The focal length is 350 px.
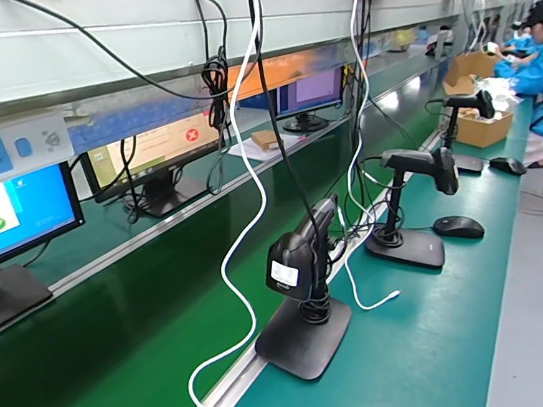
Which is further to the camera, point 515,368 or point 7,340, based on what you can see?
point 515,368

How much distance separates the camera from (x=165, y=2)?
31.0 centimetres

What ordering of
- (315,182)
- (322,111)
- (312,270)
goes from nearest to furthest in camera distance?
(312,270) → (315,182) → (322,111)

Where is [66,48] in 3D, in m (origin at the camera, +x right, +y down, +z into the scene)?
(-0.143, -0.108, 0.247)

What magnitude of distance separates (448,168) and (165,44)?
572 mm

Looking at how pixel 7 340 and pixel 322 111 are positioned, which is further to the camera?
pixel 322 111

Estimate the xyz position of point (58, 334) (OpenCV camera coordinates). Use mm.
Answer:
(-537, 331, 890)

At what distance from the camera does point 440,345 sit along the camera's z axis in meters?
0.592

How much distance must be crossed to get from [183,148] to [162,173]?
0.361ft

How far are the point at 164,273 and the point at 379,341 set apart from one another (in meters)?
0.676

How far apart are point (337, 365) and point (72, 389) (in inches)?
28.90

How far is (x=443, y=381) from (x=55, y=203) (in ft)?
2.614

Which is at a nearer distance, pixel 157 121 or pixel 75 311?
pixel 157 121

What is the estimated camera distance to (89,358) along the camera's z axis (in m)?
0.932

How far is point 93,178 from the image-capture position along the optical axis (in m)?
0.857

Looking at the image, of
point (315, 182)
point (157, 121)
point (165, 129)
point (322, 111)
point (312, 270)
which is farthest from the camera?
point (322, 111)

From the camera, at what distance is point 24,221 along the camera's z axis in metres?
0.693

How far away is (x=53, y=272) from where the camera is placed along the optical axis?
2.737 feet

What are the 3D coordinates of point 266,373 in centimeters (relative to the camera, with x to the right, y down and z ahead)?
(-0.8, 26.4, 54.6)

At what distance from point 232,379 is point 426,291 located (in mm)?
415

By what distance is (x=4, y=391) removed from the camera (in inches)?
31.22

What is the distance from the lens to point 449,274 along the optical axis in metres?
0.748

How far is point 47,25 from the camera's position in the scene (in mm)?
230
